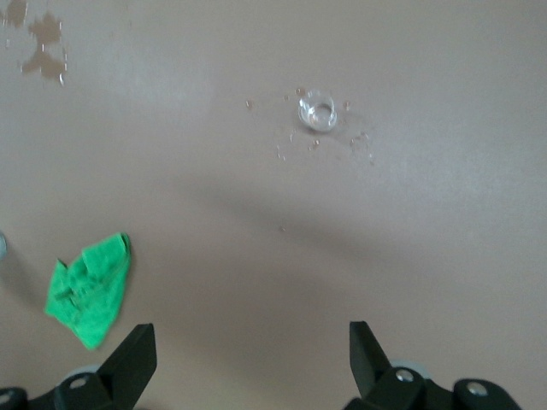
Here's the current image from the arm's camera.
**Question:** is the point at [247, 139] more distant from the lens than the point at [419, 114]
**Answer:** Yep.

**Question:** is the point at [149, 367] more distant from the lens than the point at [260, 223]
**Answer:** Nope.

**Question:** is the point at [102, 146] more distant from the lens than the point at [357, 222]
**Answer:** Yep.

**Question:** If I drew a straight line from the point at [357, 222] to the point at [419, 114], how long would it be?
**Answer:** 17.9 cm.

**Question:** Depth to the point at [332, 304], please.
**Answer:** 52.4 cm.

**Question:** If you stretched a string from the point at [260, 223] straight to the point at [102, 146], how long would it be?
**Answer:** 35.5 cm.

**Question:** how far away is the point at [247, 139] from the point at [332, 304]
**Answer:** 30.2 cm.

